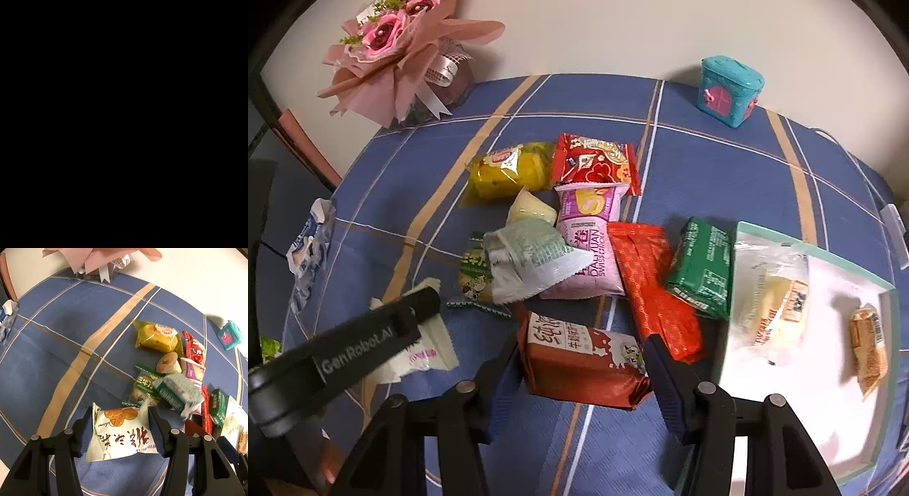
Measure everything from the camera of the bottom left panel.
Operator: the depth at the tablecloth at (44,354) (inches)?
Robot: Roughly 7.4 inches from the viewpoint.
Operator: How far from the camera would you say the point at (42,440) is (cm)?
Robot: 5.9 centimeters or so.
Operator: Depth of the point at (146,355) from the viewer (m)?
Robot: Looks like 0.221 meters.
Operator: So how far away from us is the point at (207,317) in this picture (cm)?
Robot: Depth: 34.5 centimeters.
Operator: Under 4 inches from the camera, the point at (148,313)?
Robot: No
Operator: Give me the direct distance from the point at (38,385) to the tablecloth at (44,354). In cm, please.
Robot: Looks like 6.1 centimeters.
